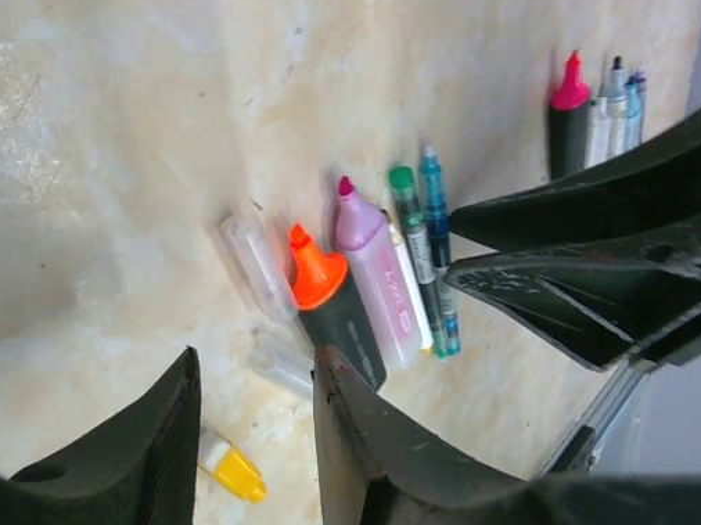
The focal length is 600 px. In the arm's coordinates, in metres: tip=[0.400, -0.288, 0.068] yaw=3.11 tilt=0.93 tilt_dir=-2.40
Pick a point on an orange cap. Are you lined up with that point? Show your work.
Orange cap: at (323, 268)
Spot straight below the gripper: (158, 316)
Error right in the image ≈ 0.060 m
Error up in the image ≈ 0.007 m
Image right, in the arm's axes = (cos(yaw), sin(yaw)) = (cos(3.11), sin(3.11)) = (-1.000, 0.032)
Image up, in the arm's axes = (-sin(yaw), cos(yaw)) = (-0.032, -1.000)
Move = error right × image right + error up × image up = 0.060 × (-1.000, 0.032) + 0.007 × (-0.032, -1.000) = (-0.060, -0.005) m
New position = tip + move = (0.400, -0.288) + (-0.060, -0.005) = (0.340, -0.293) m
Length of the move = √((-0.060)² + (-0.005)²) = 0.060 m
Lined up (within 0.02 m)? 0.060 ≥ 0.02, so no
